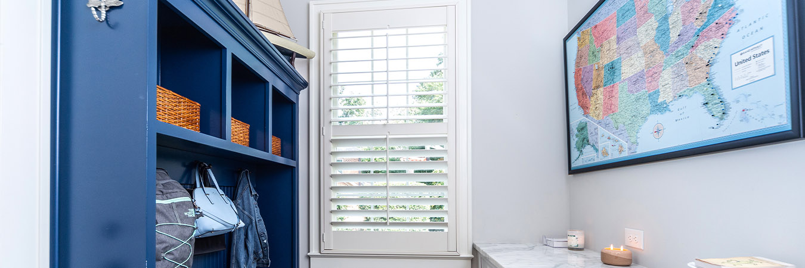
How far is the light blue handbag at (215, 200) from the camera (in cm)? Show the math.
Edges: (206, 163), (206, 237)
True size ≈ 26.2 cm
Apparent size = 237 − 163 = 74 px
Focal length ≈ 450 px
Distance = focal length × true size ÷ apparent size = 450 × 26.2 ÷ 74 = 159.3 cm
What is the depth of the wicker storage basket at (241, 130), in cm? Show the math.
Edges: (231, 117), (248, 146)
True size ≈ 12.8 cm
Apparent size = √((248 − 231)² + (146 − 117)²) = 34 px
Distance = focal length × true size ÷ apparent size = 450 × 12.8 ÷ 34 = 169.4 cm
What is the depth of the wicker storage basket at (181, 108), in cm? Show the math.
Edges: (156, 86), (199, 132)
True size ≈ 17.5 cm
Apparent size = √((199 − 156)² + (132 − 86)²) = 63 px
Distance = focal length × true size ÷ apparent size = 450 × 17.5 ÷ 63 = 125.0 cm
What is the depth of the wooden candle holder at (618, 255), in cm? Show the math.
Edges: (600, 253), (632, 257)
True size ≈ 12.0 cm
Apparent size = √((632 − 600)² + (257 − 253)²) = 32 px
Distance = focal length × true size ÷ apparent size = 450 × 12.0 ÷ 32 = 168.8 cm
